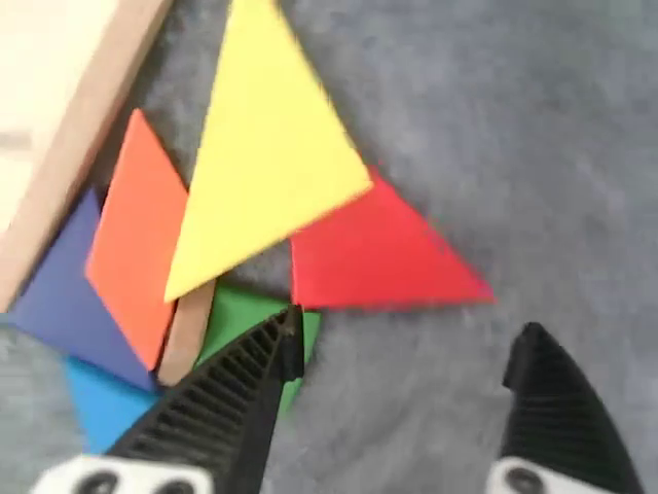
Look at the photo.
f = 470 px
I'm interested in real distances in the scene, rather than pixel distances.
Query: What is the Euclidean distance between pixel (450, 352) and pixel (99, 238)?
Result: around 0.122 m
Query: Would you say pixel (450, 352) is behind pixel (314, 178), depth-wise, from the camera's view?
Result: yes
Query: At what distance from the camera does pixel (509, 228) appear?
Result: around 0.162 m
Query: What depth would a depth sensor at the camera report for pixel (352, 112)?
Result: around 0.147 m
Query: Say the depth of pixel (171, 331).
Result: around 0.144 m
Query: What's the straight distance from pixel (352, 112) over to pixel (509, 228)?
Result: around 0.068 m
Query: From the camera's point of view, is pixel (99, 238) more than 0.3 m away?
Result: no
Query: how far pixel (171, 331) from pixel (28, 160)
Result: around 0.065 m
